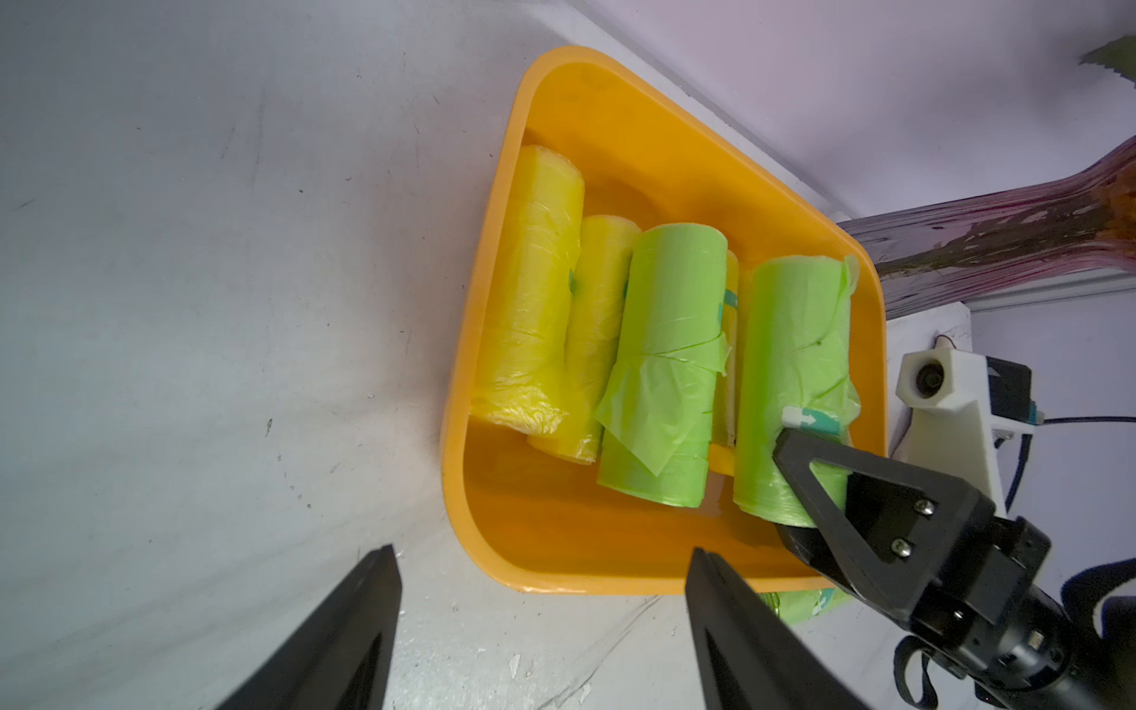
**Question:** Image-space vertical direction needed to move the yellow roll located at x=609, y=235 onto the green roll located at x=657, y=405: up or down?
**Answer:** down

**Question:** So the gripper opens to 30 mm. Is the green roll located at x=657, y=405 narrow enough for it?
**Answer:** no

